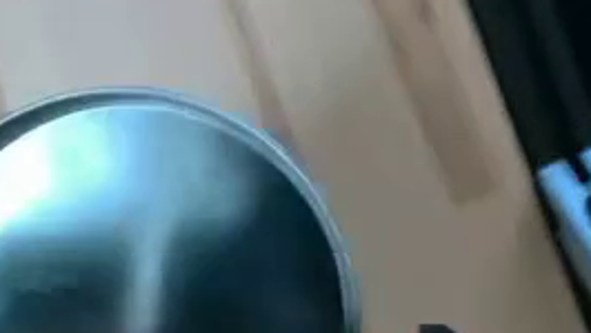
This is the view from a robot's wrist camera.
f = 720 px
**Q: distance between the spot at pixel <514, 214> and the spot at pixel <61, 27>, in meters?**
0.12 meters

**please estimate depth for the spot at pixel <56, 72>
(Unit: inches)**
7 inches

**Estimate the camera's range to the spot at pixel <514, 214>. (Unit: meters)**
0.17 meters

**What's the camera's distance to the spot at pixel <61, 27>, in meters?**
0.18 meters

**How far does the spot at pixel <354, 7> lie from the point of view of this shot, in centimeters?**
18 centimeters

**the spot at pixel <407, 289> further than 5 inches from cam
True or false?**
True

